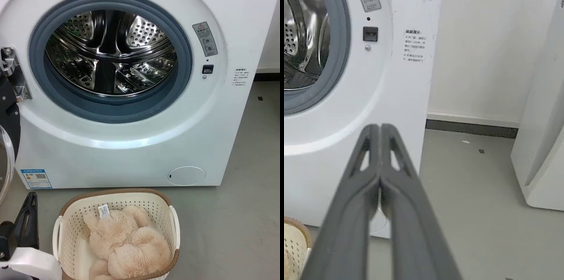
<question>What distance separates the surface at x=514, y=255 from the surface at x=454, y=71?</question>
<answer>56.2 cm</answer>
<question>Determine whether the surface at x=300, y=184 is positioned at a distance of less than 130 cm from the camera.</question>
<answer>Yes</answer>
<question>Between the surface at x=561, y=276 and the surface at x=454, y=71, what's closest to the camera?</question>
<answer>The surface at x=561, y=276</answer>
<question>does the camera sit more than 40 cm from the surface at x=514, y=255</question>
<answer>Yes</answer>
<question>Which lies at the greater depth: the surface at x=472, y=38 or the surface at x=379, y=111?</question>
<answer>The surface at x=472, y=38</answer>
